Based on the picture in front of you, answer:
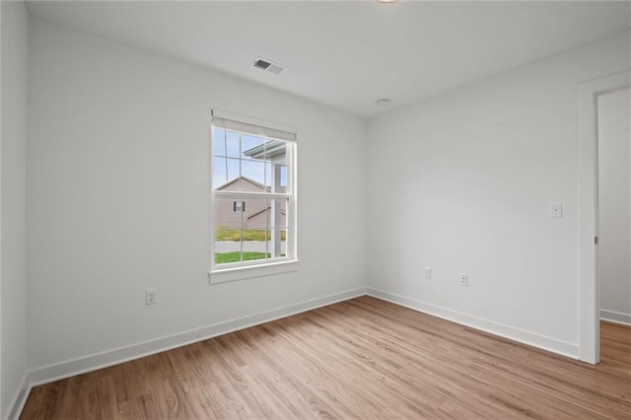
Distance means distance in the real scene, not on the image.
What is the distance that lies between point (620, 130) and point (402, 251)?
267cm

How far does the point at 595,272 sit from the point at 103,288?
3.80 m

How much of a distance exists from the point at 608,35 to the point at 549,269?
1873 mm

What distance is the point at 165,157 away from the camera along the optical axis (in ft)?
8.24

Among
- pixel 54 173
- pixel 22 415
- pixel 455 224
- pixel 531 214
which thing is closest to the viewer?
pixel 22 415

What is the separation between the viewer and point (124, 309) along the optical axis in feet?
7.55

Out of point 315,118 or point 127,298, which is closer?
point 127,298

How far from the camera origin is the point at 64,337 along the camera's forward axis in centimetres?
207

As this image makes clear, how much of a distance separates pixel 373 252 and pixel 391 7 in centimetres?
292

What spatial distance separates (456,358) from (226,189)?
253 centimetres

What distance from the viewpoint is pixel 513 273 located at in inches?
108

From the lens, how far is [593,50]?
7.57 ft

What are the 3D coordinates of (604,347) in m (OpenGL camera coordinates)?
(2.50, -1.19, -2.53)

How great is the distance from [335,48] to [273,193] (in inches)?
62.8

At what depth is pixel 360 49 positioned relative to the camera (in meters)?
2.42

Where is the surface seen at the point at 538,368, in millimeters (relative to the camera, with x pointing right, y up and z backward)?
(1677, -1188, -2199)

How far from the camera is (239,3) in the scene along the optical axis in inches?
74.5

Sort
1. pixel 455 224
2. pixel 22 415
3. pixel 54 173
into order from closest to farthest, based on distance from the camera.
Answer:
1. pixel 22 415
2. pixel 54 173
3. pixel 455 224

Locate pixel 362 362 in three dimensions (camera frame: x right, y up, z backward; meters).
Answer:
(0.37, -1.19, -2.29)

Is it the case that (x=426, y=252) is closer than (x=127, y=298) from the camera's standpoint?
No

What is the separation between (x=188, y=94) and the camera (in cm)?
264

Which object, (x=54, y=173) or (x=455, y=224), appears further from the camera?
(x=455, y=224)

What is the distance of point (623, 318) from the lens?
10.1 feet
